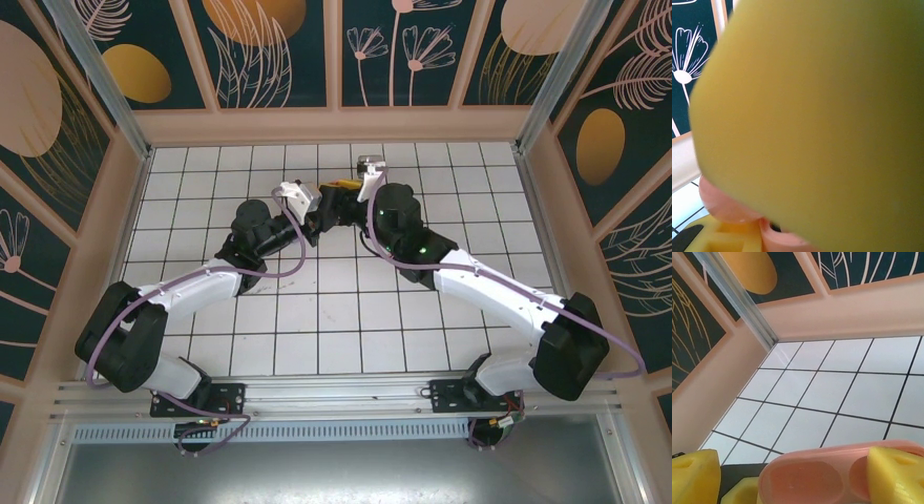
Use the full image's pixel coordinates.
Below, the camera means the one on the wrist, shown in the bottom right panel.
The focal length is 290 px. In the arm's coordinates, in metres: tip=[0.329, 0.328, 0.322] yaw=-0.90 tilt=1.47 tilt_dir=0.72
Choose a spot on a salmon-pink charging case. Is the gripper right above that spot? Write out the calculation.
Salmon-pink charging case: pixel (835, 485)
Spot straight below the gripper: (804, 475)
Error right in the picture ≈ 0.007 m
Error up in the picture ≈ -0.002 m
Picture right, in the arm's axes = (cos(yaw), sin(yaw)) = (cos(-0.90), sin(-0.90)) = (0.622, -0.783)
Picture up, in the arm's axes = (-sin(yaw), cos(yaw)) = (0.783, 0.622)
Move = error right × picture right + error up × picture up = 0.007 × (0.622, -0.783) + (-0.002) × (0.783, 0.622) = (0.003, -0.007) m
New position = tip + move = (0.329, 0.328) + (0.003, -0.007) = (0.332, 0.321) m
Distance to move = √(0.003² + (-0.007)²) = 0.008 m
Lined up (within 0.02 m)? 0.008 < 0.02, so yes
